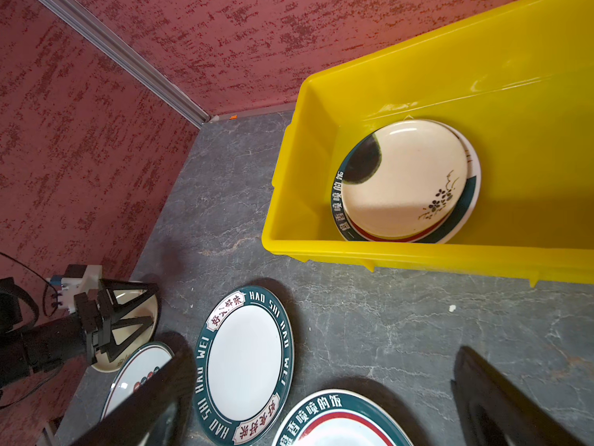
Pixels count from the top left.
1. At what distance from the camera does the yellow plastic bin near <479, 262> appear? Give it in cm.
18.0 centimetres.
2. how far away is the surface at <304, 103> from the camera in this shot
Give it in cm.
36.4 centimetres.
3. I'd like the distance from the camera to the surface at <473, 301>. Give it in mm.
253 millimetres.
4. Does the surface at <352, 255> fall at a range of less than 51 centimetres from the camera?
Yes.
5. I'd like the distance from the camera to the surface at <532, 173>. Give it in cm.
25.4 centimetres.
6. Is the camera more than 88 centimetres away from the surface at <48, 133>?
No.
